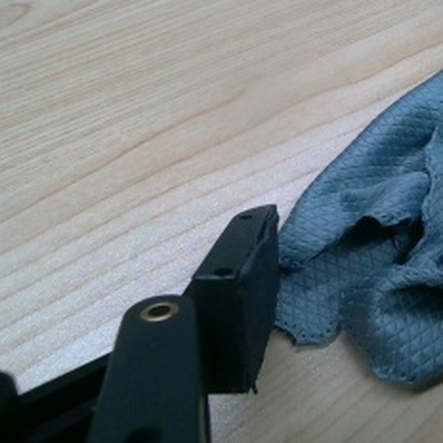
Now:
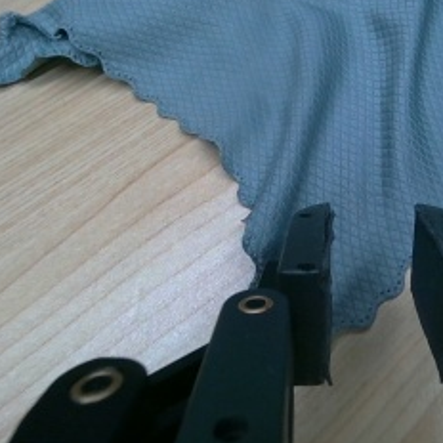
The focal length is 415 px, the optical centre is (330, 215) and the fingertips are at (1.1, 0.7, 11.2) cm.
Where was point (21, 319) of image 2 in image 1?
[1, 262]
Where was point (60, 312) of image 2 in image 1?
[44, 258]
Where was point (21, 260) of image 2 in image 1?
[13, 203]
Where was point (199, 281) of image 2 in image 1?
[198, 246]
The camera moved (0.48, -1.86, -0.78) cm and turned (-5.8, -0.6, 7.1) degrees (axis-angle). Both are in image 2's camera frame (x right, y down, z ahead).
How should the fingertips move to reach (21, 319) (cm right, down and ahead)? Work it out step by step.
Same point in image 1: (1, 262)
Lens distortion: small
Without the rotation = (1, 262) rotated by (5.8, 0.6, -7.1) degrees = (17, 259)
Parallax in y = 259 - 319 = -60 px
Pixels from centre = 259 - 215 = 44 px
Depth = (focal length · move down - pixels from centre · move ahead) / parallax = (415 · (-1.86) - 44 · (-0.78)) / (-60) = (-771.9 - (-34.32)) / (-60) = -737.58 / (-60) = 12.3 cm
Right of the camera = (x - centre x) · depth / focal length = (21 - 330) · 12.3 / 415 = -9.2 cm
Down from the camera = (y - centre y) · depth / focal length = (319 - 215) · 12.3 / 415 = 3.1 cm
From the fingertips = (right, down, depth) - fingertips = (-9.2, 3.1, 12.3) - (1.1, 0.7, 11.2) = (-10.3, 2.4, 1.1) cm
Between the fingers? no
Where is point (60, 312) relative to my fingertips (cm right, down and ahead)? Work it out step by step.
Same point in image 1: (44, 258)
Lens distortion: small
Without the rotation = (44, 258) rotated by (5.8, 0.6, -7.1) degrees = (58, 250)
Parallax in y = 250 - 312 = -62 px
Pixels from centre = 250 - 215 = 35 px
Depth = (focal length · move down - pixels from centre · move ahead) / parallax = (415 · (-1.86) - 35 · (-0.78)) / (-62) = (-771.9 - (-27.3)) / (-62) = -744.6 / (-62) = 12.0 cm
Right of the camera = (x - centre x) · depth / focal length = (60 - 330) · 12.0 / 415 = -7.8 cm
Down from the camera = (y - centre y) · depth / focal length = (312 - 215) · 12.0 / 415 = 2.8 cm
From the fingertips = (right, down, depth) - fingertips = (-7.8, 2.8, 12.0) - (1.1, 0.7, 11.2) = (-8.9, 2.1, 0.8) cm
Between the fingers? no
